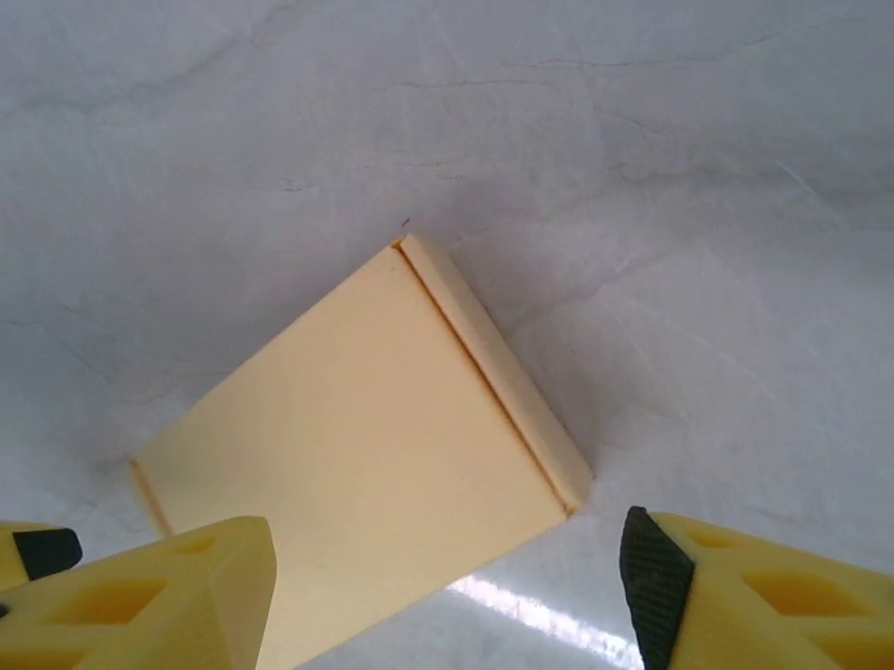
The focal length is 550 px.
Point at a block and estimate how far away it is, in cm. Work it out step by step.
Position in the image: (401, 454)
Endpoints: (269, 342), (436, 590)
Apparent size = sqrt((436 - 269)**2 + (590 - 342)**2) = 299 px
True size ~ 10.1 cm
Depth = focal length * true size / apparent size = 550 * 10.1 / 299 = 18.6 cm
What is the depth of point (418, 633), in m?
0.225
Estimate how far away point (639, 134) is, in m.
0.191
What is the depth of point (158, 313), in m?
0.268
